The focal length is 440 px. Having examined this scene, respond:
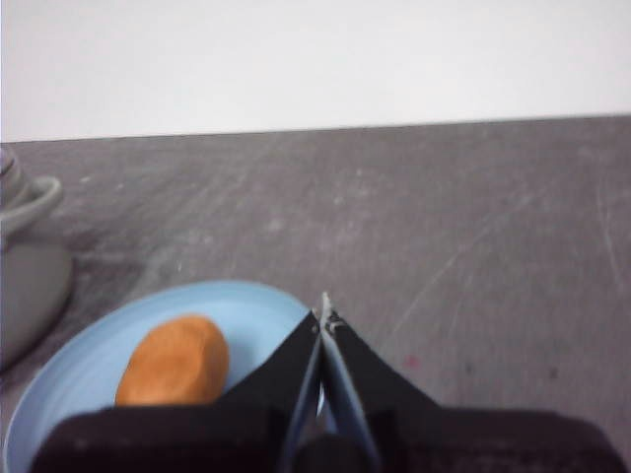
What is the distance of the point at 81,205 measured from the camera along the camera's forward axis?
1.966 feet

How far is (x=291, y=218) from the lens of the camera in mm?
509

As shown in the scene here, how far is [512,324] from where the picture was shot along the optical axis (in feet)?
1.087

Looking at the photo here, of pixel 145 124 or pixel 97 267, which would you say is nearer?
pixel 97 267

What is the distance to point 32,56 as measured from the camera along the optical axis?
812 millimetres

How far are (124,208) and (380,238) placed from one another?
34.2cm

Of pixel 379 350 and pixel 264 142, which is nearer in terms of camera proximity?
pixel 379 350

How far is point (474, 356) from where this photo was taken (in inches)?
12.18

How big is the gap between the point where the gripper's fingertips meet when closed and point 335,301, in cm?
24.5

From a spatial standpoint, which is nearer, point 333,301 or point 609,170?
point 333,301

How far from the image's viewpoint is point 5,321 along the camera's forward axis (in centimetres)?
31.9

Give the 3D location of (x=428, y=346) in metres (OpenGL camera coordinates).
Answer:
(0.076, -0.081, -0.322)

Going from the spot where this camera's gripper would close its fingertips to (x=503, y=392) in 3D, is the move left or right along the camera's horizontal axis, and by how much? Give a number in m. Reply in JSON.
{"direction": "right", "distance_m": 0.114}

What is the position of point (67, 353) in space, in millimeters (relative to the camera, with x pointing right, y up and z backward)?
(-184, -85, -321)

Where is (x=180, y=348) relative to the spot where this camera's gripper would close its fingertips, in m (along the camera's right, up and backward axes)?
(-0.085, -0.042, -0.132)

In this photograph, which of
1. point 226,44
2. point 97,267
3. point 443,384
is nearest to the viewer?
point 443,384

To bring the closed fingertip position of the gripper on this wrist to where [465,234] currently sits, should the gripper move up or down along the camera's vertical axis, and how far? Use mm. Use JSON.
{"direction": "up", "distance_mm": 27}

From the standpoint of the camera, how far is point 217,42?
0.743 meters

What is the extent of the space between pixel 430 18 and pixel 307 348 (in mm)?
680

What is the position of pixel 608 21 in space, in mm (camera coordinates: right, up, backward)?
(399, 300, -620)

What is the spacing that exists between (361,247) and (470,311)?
0.425 feet

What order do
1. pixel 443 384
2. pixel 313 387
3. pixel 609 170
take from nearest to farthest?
pixel 313 387, pixel 443 384, pixel 609 170

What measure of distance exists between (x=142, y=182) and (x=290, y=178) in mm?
221

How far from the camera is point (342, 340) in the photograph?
0.107 m

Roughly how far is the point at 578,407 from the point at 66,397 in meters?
0.329

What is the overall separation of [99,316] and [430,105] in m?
0.576

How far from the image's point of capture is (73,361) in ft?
1.050
